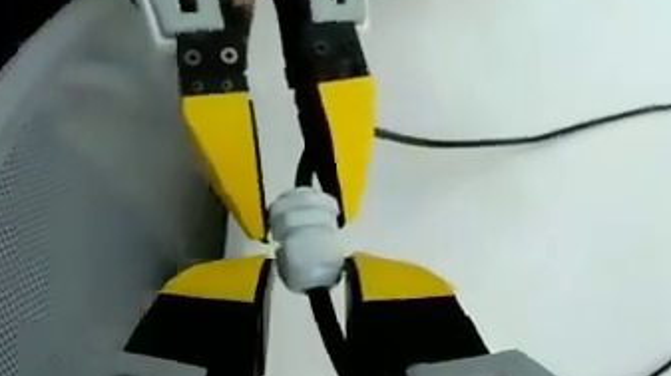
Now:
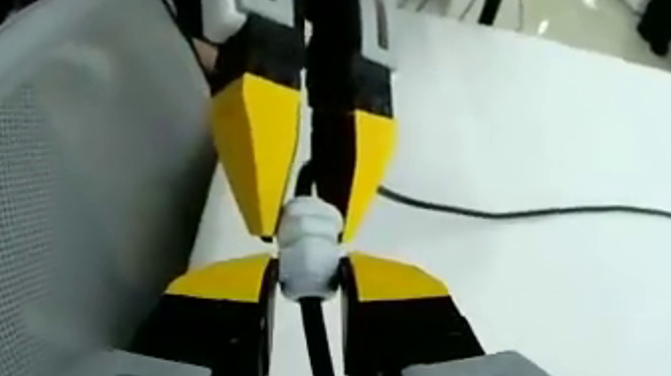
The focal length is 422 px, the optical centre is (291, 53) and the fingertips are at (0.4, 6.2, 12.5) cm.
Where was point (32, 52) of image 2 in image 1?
[34, 88]
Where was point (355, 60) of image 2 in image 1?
[308, 30]
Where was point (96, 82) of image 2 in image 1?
[103, 93]
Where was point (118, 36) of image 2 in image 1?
[114, 46]
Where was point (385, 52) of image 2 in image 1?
[344, 7]
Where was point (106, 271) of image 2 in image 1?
[153, 263]
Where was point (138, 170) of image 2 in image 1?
[165, 159]
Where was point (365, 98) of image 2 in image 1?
[329, 66]
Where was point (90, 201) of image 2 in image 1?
[126, 199]
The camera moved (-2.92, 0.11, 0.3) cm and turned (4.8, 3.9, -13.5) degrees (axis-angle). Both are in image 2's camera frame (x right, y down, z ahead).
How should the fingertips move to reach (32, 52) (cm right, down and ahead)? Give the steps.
Same point in image 1: (34, 88)
Lens distortion: too large to triangulate
Depth by eye ≈ 22.9 cm
Right of the camera ≈ -16.2 cm
Down from the camera ≈ -0.1 cm
Offset = (right, down, depth) - fingertips = (-16.2, -0.1, 22.9) - (0.4, 6.2, 12.5) = (-16.6, -6.3, 10.4) cm
Is that point where the fingertips would close? no
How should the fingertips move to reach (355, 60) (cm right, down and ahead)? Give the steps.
Same point in image 1: (308, 30)
Lens distortion: small
Without the rotation = (308, 30) rotated by (-4.8, -3.9, 13.5) degrees = (280, 66)
Parallax in x = 280 - 355 = -75 px
Pixels from centre = 280 - 291 = -11 px
Depth = (focal length · move right - pixels from centre · move ahead) / parallax = (422 · (-2.92) - (-11) · 0.3) / (-75) = (-1232.24 - (-3.3)) / (-75) = -1228.94 / (-75) = 16.4 cm
Right of the camera = (x - centre x) · depth / focal length = (355 - 291) · 16.4 / 422 = 2.5 cm
Down from the camera = (y - centre y) · depth / focal length = (60 - 53) · 16.4 / 422 = 0.3 cm
Offset = (right, down, depth) - fingertips = (2.5, 0.3, 16.4) - (0.4, 6.2, 12.5) = (2.1, -5.9, 3.9) cm
Is that point where the fingertips would close? no
